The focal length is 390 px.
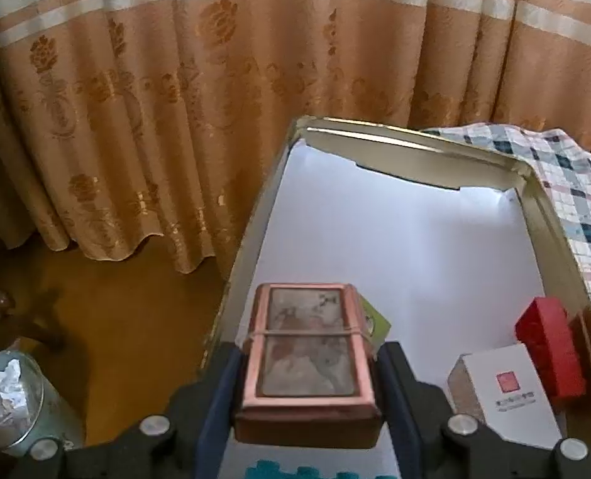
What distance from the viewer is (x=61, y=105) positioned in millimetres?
676

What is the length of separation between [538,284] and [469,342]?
0.08 metres

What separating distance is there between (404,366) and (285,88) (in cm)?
63.1

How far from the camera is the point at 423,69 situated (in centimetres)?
53.0

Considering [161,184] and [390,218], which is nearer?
[390,218]

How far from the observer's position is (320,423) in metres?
0.10

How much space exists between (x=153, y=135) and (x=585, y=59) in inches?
30.08

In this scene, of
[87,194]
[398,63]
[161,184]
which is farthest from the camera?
[87,194]

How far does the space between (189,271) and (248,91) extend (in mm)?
496

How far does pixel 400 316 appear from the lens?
21.3cm

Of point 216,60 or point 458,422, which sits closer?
point 458,422

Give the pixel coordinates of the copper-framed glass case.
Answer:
[305, 360]

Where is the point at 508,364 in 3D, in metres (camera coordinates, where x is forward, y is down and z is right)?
(0.163, 0.062, 0.106)

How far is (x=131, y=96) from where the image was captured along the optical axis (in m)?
0.63

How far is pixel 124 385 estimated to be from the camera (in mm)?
786

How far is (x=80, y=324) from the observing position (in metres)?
0.90

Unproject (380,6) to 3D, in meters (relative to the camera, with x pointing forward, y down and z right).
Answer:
(0.485, -0.348, 0.123)

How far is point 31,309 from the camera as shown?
3.018ft
